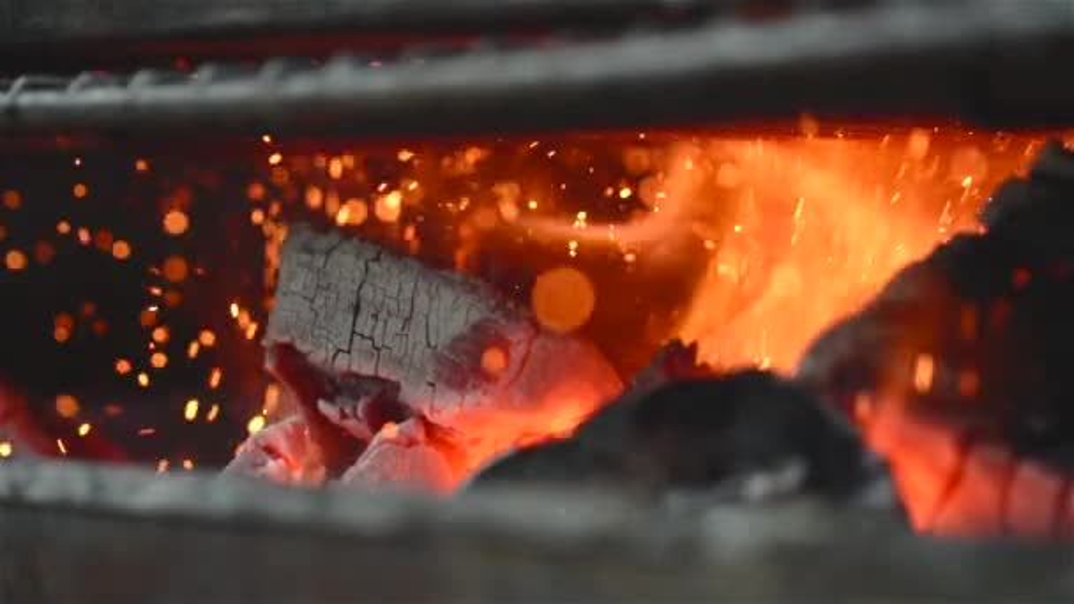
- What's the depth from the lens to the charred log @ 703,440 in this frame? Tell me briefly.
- The charred log @ 703,440 sits 56.0 centimetres from the camera.
